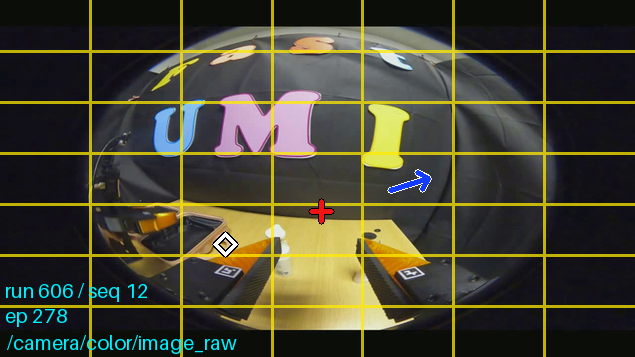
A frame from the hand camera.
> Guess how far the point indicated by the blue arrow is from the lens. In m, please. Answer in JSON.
{"value_m": 0.525}
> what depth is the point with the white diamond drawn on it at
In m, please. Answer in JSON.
{"value_m": 0.364}
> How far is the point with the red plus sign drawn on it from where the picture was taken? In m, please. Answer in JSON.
{"value_m": 0.598}
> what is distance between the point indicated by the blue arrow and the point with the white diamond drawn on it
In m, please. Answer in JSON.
{"value_m": 0.834}
